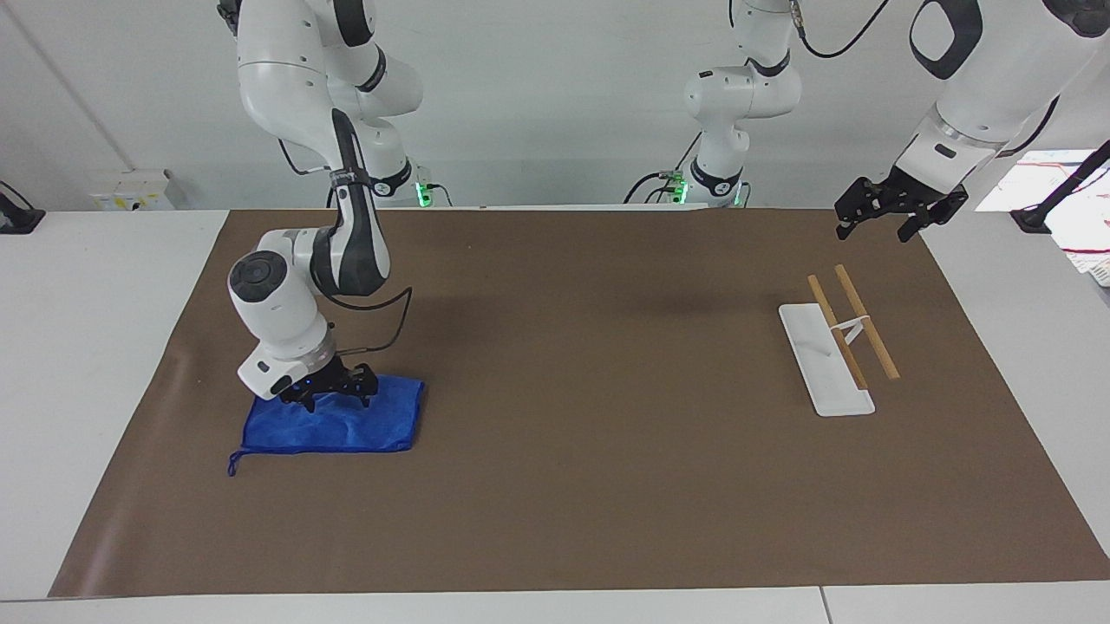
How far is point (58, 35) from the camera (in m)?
1.47
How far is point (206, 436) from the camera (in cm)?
90.8
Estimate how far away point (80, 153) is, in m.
1.76
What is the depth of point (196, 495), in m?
0.85
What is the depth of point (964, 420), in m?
0.96
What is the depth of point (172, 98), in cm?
162.7
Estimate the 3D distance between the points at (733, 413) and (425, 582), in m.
0.58
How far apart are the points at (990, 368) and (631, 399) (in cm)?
70.5
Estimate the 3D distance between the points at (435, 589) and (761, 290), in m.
0.83
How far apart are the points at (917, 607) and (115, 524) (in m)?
1.22
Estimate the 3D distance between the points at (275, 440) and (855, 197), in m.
0.96
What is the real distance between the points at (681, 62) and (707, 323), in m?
0.96
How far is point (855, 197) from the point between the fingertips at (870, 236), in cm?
10.9
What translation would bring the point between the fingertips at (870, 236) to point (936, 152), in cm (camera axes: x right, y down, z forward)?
-4.1, -6.4, -19.2
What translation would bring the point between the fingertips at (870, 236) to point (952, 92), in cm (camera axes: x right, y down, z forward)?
-3.1, -12.5, -20.0
